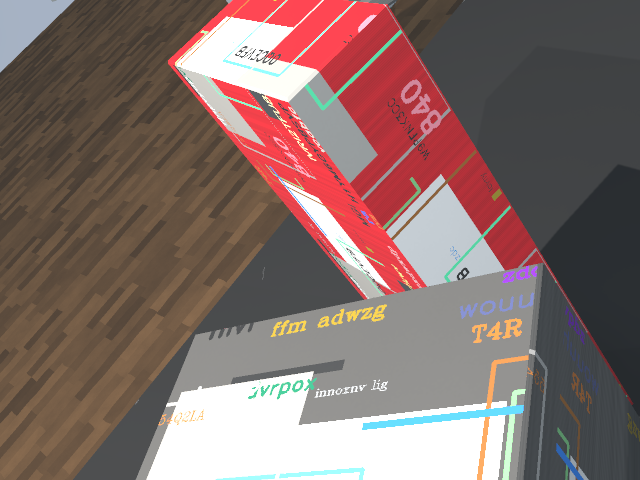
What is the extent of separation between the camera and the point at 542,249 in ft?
1.347

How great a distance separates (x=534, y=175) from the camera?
0.451 m

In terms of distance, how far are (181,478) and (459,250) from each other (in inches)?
4.57

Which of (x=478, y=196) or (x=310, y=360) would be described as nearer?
(x=310, y=360)

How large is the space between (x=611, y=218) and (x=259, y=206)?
151.4cm

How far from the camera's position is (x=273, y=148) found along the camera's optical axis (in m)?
0.269

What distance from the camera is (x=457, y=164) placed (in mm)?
249

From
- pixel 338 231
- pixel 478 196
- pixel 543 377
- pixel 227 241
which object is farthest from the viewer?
pixel 227 241

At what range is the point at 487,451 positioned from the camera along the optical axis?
14.4cm

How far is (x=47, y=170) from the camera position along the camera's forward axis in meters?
2.839

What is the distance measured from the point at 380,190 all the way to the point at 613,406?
0.087 metres

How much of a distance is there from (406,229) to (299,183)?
4.8 cm

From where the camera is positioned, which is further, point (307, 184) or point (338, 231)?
point (338, 231)

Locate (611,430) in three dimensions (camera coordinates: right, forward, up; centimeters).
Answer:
(6.1, 17.9, -4.0)

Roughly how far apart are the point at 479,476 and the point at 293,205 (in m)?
0.187

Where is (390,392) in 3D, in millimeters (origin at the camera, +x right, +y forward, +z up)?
(14, 165, -30)

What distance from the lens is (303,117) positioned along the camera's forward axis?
219 mm

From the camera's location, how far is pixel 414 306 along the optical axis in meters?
0.178

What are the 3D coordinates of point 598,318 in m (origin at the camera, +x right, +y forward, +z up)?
(0.119, 0.364, -0.034)

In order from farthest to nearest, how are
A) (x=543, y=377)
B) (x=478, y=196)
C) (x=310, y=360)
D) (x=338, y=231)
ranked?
(x=338, y=231) → (x=478, y=196) → (x=310, y=360) → (x=543, y=377)

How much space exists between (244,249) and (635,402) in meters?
1.499

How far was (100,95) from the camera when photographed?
3.068 meters

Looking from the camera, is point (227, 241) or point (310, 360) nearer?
point (310, 360)
